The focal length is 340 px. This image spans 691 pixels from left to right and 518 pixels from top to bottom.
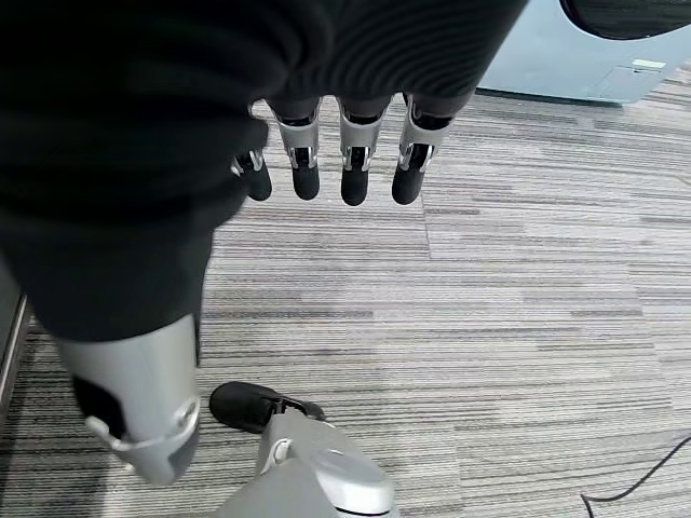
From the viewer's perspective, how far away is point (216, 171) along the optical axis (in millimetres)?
64

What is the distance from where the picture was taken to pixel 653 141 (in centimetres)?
91.6

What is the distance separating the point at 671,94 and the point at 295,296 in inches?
50.35

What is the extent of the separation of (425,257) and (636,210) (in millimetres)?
568

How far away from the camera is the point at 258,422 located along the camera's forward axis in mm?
519

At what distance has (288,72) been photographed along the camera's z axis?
0.228 ft

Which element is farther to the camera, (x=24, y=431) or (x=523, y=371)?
(x=523, y=371)

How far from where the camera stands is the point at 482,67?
0.081m

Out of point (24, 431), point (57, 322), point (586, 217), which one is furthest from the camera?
point (586, 217)

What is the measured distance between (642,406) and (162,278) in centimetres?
90.5

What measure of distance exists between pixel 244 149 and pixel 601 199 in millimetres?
1017

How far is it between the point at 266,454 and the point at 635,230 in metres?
0.960

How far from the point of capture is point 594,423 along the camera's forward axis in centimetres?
63.1

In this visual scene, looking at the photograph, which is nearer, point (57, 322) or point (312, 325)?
point (57, 322)

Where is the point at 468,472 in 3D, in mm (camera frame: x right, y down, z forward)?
(231, 330, 572)

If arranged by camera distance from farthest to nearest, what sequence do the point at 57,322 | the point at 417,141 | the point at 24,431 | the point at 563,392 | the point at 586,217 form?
the point at 586,217 → the point at 563,392 → the point at 24,431 → the point at 417,141 → the point at 57,322

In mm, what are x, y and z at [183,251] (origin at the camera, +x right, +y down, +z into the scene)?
(-29, -5, 68)

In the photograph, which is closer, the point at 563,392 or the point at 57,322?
the point at 57,322

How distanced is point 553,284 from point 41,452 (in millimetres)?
953

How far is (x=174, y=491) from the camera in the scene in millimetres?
507

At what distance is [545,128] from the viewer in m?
0.871

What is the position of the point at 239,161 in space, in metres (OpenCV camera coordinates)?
(-0.036, -0.045, 0.137)

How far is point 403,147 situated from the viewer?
0.146 meters
